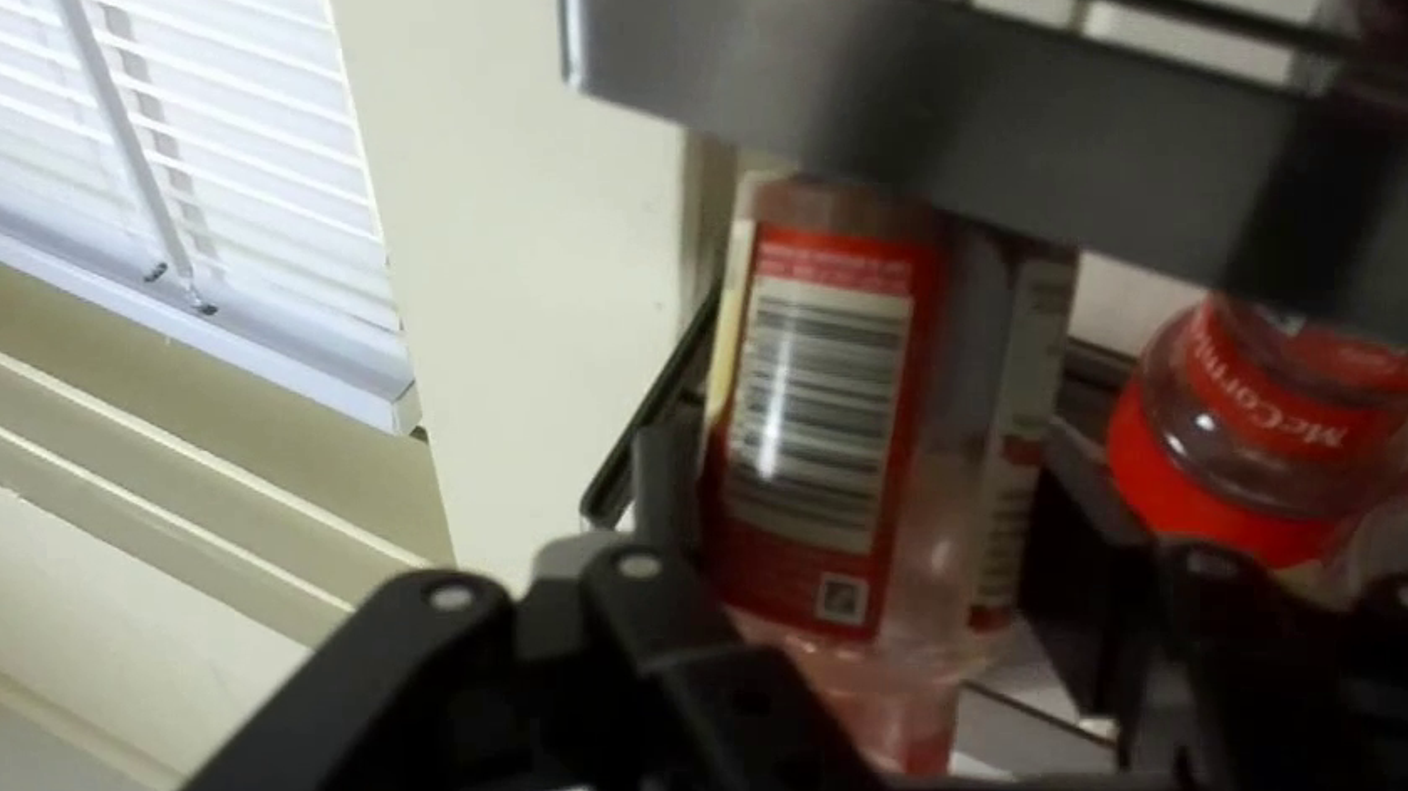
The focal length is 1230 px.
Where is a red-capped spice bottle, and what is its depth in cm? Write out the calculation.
Position in the image: (889, 334)
Edges: (705, 443), (1026, 507)
Size in the image = sqrt((1026 - 705)^2 + (507 - 443)^2) = 327 px
Physical size ≈ 3.8 cm
Depth = focal length * physical size / size in the image = 1230 * 3.8 / 327 = 14.3 cm
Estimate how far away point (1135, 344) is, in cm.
25.5
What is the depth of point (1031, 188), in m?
0.127
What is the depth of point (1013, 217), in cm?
13.0
